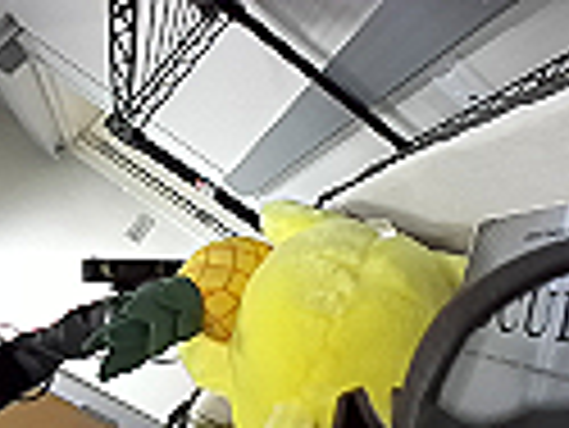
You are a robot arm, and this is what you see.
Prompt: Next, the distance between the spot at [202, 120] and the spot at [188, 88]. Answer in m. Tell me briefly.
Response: Just about 0.073 metres.

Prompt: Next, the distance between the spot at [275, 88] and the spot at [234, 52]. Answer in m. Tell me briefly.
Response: Just about 0.062 metres.

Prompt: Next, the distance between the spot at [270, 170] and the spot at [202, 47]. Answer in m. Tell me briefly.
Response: Just about 0.240 metres.

